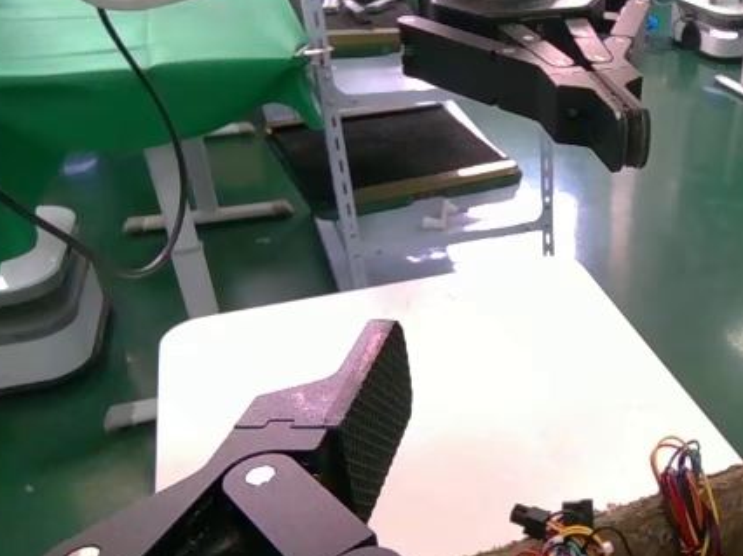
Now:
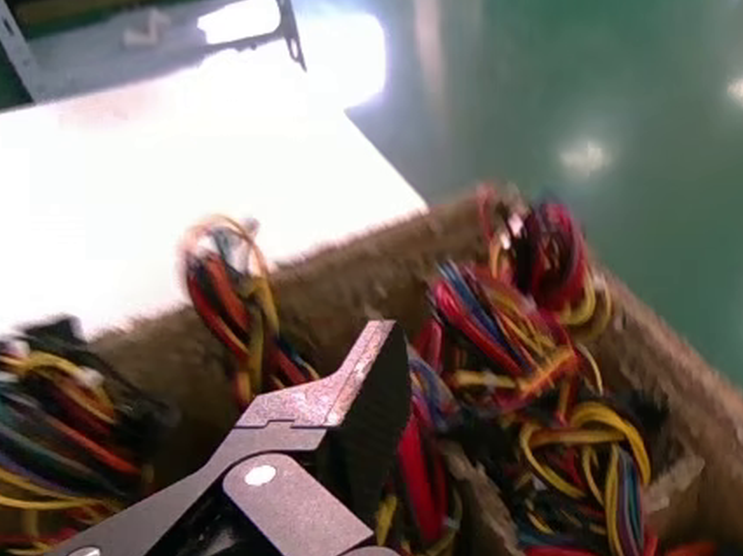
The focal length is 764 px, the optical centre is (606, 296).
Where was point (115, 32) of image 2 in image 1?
[417, 215]
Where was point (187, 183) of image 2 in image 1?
[505, 358]
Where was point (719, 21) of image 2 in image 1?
out of view
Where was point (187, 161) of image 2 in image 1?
[504, 339]
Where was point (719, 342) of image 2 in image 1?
out of view
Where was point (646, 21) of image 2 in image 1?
out of view
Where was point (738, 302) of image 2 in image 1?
out of view
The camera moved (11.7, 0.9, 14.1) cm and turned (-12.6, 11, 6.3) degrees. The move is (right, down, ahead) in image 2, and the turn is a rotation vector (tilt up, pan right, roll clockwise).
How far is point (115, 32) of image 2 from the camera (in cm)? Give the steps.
Same point in image 1: (417, 215)
Lens distortion: small
Without the rotation = (417, 215) rotated by (12.6, -11, -6.3) degrees = (218, 58)
Shift in x = 218 - 115 = 103 px
Pixels from centre = 218 - 606 = -388 px
Depth = (focal length * move right - pixels from centre * move ahead) / shift = (764 * 11.7 - (-388) * 14.1) / 103 = (8938.8 - (-5470.8)) / 103 = 14409.6 / 103 = 139.9 cm
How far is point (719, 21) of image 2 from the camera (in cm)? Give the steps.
Same point in image 1: out of view, so can't triangulate
Depth by eye ≈ 248.0 cm
